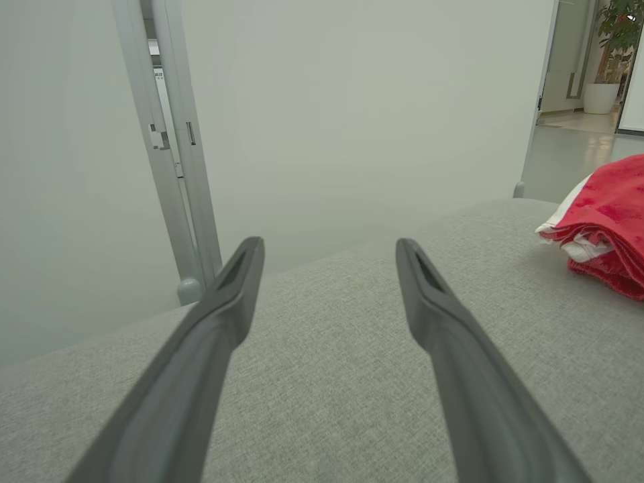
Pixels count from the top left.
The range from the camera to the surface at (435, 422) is 17.7 centimeters.
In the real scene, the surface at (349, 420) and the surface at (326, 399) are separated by 1.9 centimeters, point to point.
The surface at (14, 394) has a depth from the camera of 20.9 centimeters.
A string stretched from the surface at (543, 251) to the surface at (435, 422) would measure 26.4 centimeters.
